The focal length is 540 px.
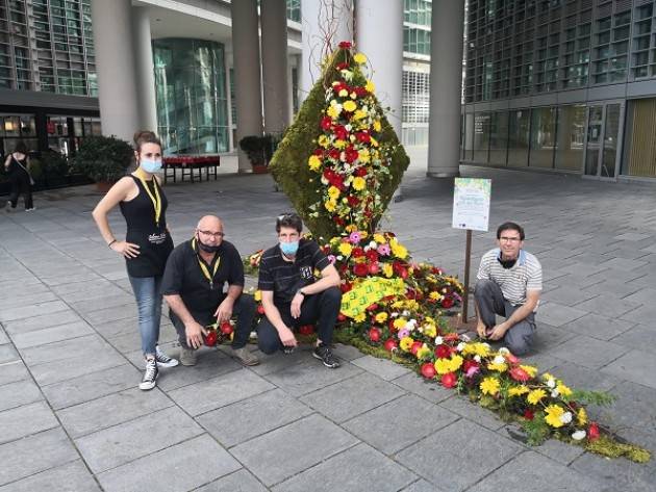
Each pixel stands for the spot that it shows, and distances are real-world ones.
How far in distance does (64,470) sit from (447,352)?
2.50 metres

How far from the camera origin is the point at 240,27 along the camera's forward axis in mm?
22266

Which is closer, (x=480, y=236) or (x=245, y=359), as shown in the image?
(x=245, y=359)

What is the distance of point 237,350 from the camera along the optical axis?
4.25m

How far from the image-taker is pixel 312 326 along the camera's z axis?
4551 millimetres

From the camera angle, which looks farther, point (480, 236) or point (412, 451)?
point (480, 236)

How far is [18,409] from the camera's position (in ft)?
11.8

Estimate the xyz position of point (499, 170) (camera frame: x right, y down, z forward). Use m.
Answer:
(7.42, -3.29, 23.52)

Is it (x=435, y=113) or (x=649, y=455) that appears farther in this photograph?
(x=435, y=113)

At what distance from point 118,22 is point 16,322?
12926 mm

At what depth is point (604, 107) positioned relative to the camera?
1727cm

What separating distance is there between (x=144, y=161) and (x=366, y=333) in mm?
2295

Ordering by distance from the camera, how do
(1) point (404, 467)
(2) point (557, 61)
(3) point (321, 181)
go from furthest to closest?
(2) point (557, 61)
(3) point (321, 181)
(1) point (404, 467)

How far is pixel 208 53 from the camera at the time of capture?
38.2m

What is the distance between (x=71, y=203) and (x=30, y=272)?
7605mm

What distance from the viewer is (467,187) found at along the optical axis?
5070mm

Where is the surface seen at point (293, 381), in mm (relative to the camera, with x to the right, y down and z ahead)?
(-253, 983, 3941)

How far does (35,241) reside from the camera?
9297mm

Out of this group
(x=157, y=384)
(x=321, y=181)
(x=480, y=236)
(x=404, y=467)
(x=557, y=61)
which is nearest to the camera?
(x=404, y=467)

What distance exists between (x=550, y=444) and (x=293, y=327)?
81.9 inches

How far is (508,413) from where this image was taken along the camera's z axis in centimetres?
338

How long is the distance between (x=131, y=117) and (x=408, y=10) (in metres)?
38.1

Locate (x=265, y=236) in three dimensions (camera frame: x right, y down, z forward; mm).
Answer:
(-1084, -161, 9344)
